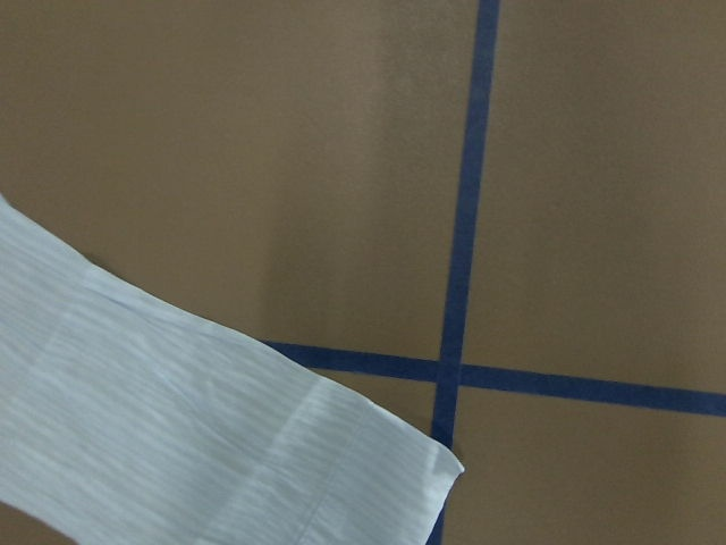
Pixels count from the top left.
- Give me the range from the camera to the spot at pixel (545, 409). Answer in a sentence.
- The camera is 0.237 metres from the spot at pixel (545, 409).
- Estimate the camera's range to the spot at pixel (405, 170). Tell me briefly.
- Depth: 0.250 metres.
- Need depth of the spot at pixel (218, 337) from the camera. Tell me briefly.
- Maybe 0.249 metres.
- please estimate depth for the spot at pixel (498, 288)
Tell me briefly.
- Depth: 0.242 metres.
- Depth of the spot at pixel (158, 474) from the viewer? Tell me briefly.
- 0.245 metres.
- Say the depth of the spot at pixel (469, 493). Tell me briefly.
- 0.237 metres.
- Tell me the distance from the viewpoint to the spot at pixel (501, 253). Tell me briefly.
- Somewhere near 0.243 metres.
